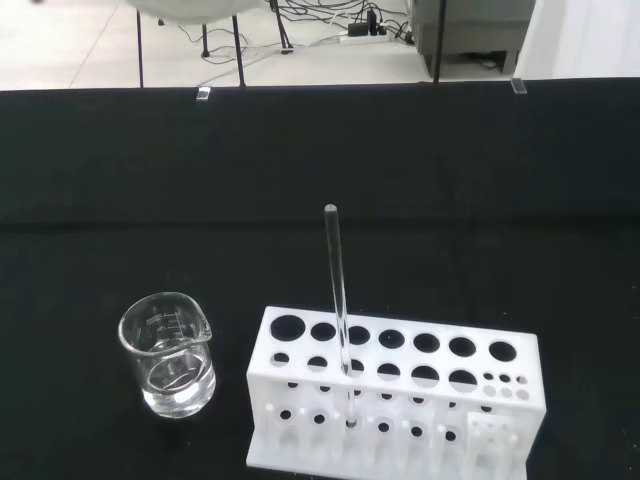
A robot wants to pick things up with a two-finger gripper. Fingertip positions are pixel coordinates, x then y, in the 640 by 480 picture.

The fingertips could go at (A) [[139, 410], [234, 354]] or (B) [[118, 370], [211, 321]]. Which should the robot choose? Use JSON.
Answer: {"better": "B", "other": "slips"}

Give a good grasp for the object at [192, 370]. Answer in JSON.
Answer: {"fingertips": [[113, 361], [219, 326]]}

